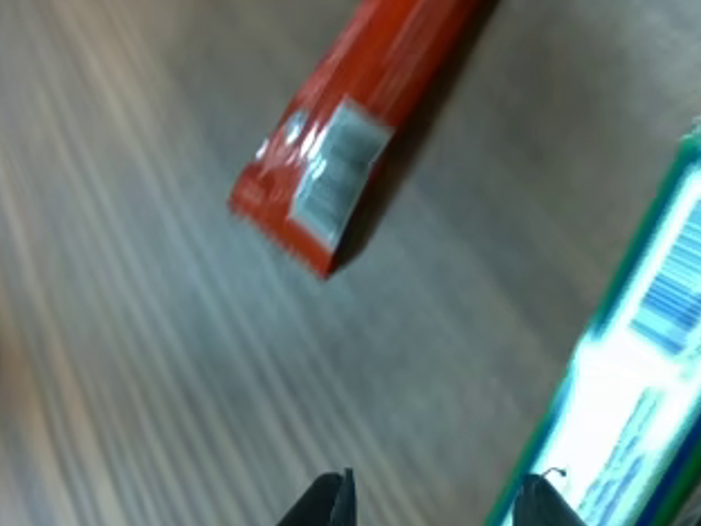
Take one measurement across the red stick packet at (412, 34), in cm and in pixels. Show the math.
Real size ≈ 2.5 cm
Edges: (361, 4), (448, 55)
Size in the image = √((448 - 361)² + (55 - 4)²) = 101 px
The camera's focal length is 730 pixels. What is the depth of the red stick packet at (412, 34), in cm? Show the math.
Depth = focal length × real size / size in the image = 730 × 2.5 / 101 = 18.1 cm
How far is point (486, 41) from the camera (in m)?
0.17
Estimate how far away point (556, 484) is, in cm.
10.9
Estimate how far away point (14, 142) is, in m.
0.29
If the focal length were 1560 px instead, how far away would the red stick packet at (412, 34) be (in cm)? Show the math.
Depth = focal length × real size / size in the image = 1560 × 2.5 / 101 = 38.6 cm
